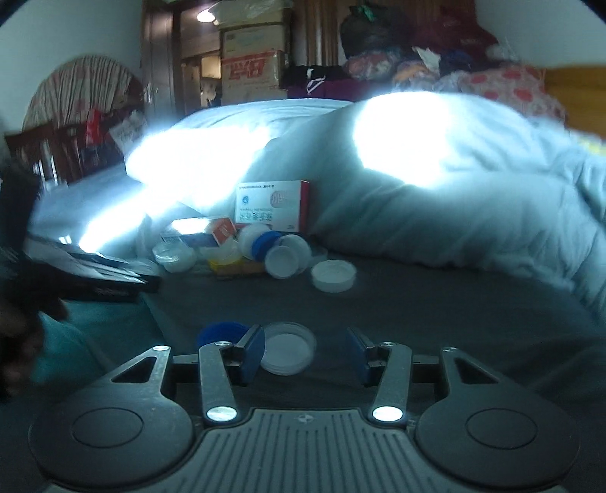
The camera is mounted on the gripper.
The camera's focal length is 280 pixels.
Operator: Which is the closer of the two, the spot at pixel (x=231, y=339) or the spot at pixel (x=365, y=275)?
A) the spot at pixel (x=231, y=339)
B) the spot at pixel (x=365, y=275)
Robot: A
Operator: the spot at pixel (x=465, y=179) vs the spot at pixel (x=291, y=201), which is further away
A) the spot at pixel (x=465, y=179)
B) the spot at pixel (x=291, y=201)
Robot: B
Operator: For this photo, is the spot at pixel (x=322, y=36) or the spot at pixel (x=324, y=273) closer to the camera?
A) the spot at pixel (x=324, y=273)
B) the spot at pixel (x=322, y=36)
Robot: A
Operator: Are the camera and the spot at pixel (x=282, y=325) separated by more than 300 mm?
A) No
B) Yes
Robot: A
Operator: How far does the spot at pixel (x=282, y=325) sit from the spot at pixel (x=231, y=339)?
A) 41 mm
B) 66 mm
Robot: A
